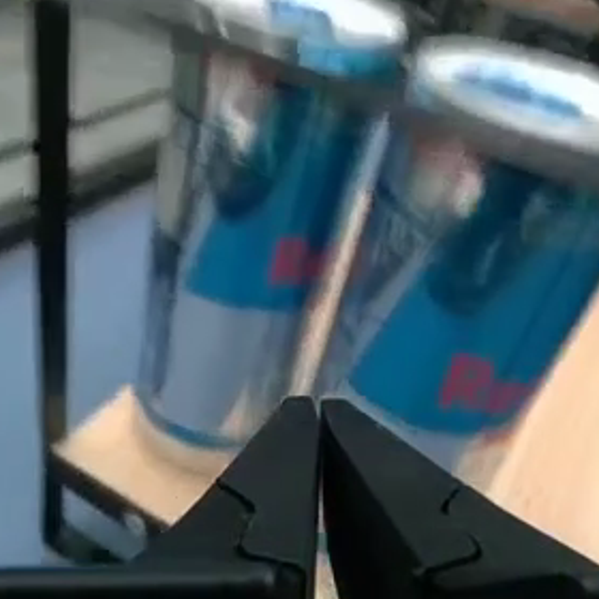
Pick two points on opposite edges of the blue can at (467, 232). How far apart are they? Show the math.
Physical span ≈ 5.4 cm
Opposite edges: (377, 178), (587, 305)
Apparent span = √((587 − 377)² + (305 − 178)²) = 245 px
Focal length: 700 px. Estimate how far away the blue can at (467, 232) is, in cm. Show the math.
Distance from the camera = focal length × physical span / apparent span = 700 × 5.4 / 245 = 15.4 cm
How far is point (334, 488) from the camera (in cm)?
8.8
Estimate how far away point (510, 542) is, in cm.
6.2
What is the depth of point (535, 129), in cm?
12.9
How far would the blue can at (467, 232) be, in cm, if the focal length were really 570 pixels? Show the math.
Distance from the camera = focal length × physical span / apparent span = 570 × 5.4 / 245 = 12.6 cm
